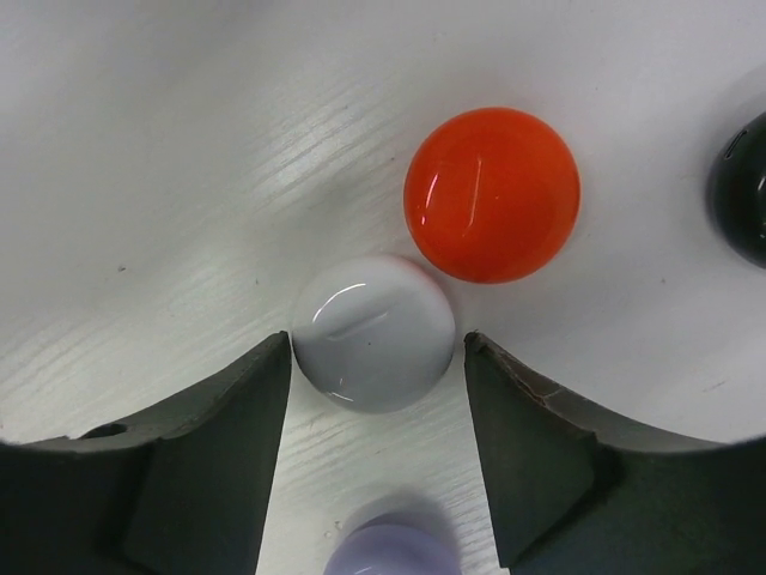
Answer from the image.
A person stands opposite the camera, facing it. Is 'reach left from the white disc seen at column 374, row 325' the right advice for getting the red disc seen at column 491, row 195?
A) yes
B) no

A

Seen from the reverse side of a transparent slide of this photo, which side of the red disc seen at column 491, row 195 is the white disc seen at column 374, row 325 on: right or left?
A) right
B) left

A

